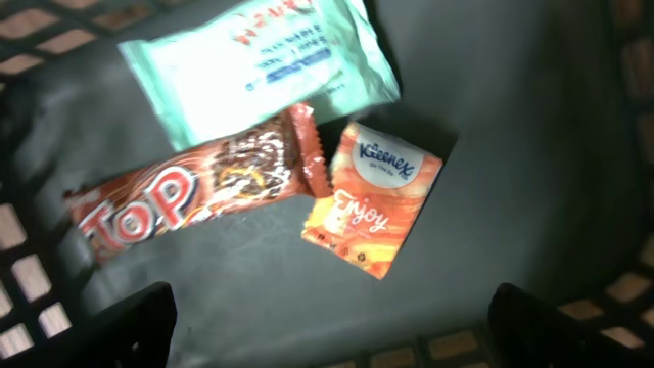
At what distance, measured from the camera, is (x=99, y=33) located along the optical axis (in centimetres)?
18.5

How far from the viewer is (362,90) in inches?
6.93

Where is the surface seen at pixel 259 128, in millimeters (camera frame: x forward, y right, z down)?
(174, -37, -29)

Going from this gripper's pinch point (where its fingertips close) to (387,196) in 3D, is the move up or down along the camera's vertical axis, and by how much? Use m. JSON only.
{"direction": "up", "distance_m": 0.027}

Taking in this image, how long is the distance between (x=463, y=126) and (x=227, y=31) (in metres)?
0.14

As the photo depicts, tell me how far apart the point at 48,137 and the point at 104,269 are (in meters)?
0.10

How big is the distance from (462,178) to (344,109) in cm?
8.0

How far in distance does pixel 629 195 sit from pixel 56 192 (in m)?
0.35

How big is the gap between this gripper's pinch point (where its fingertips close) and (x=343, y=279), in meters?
0.12

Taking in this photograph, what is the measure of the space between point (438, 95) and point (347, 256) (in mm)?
104

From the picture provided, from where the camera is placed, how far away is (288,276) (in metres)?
0.22

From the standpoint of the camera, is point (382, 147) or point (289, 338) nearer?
point (382, 147)

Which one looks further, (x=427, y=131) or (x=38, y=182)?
(x=38, y=182)

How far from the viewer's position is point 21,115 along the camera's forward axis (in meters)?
0.21

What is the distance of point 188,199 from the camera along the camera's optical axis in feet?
0.61

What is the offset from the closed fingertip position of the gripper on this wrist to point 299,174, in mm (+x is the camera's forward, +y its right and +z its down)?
(76, -14, -39)

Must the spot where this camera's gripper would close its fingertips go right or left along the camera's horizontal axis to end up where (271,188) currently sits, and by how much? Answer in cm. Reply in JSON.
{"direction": "left", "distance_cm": 2.9}

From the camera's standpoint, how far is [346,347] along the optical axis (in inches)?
8.44

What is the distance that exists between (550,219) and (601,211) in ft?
0.09

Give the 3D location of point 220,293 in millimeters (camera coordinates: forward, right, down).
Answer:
(225, -74, 74)

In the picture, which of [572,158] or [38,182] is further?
[38,182]

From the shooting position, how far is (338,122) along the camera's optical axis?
19.4 centimetres

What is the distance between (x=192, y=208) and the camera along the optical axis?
7.28 inches

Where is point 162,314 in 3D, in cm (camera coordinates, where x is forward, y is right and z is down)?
(9.1, -4.6, 3.6)

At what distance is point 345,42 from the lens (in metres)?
0.17
